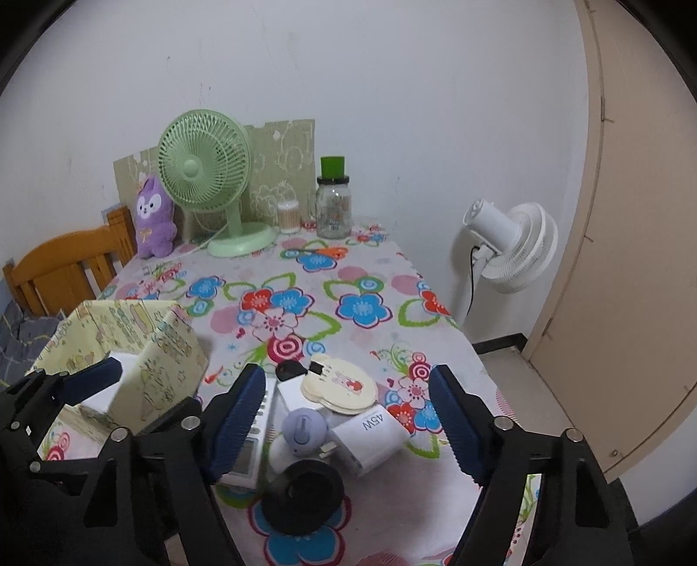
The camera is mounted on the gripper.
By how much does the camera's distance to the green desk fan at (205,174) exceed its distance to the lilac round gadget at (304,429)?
19.8cm.
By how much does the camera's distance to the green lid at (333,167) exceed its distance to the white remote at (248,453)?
32.7cm.
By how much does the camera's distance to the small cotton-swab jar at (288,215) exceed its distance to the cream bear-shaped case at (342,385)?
37.0cm.
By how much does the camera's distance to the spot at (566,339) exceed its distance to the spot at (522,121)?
31.3cm.
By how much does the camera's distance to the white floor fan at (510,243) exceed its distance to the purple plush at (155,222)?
9.6cm.
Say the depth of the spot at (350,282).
45.3cm.
